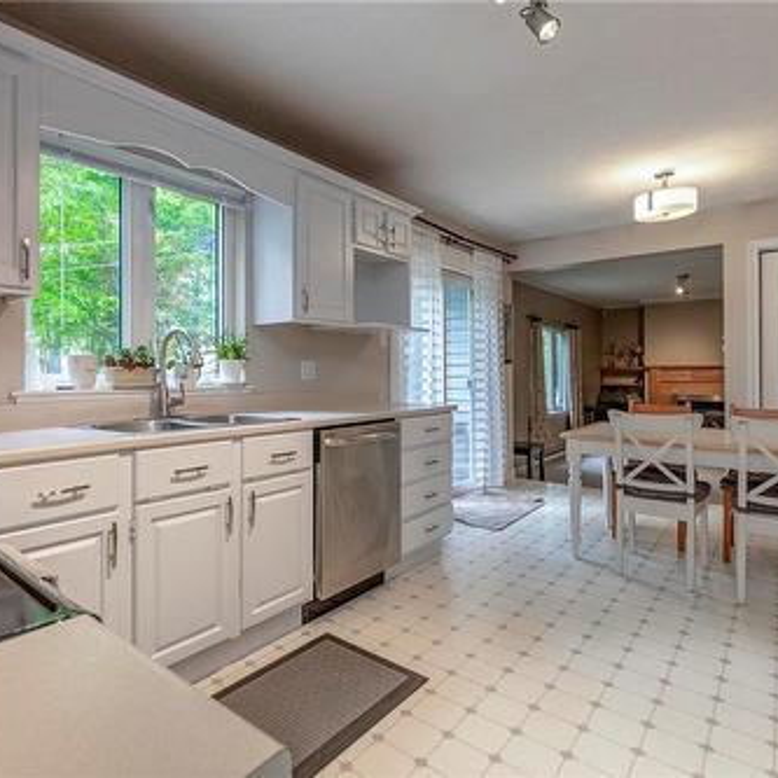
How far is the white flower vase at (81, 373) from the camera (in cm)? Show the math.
Edges: (81, 352), (81, 390)
Real size ≈ 15.4 cm
Apparent size = 390 − 352 = 38 px
Focal length ≈ 540 px
Depth = focal length × real size ÷ apparent size = 540 × 15.4 ÷ 38 = 218.8 cm
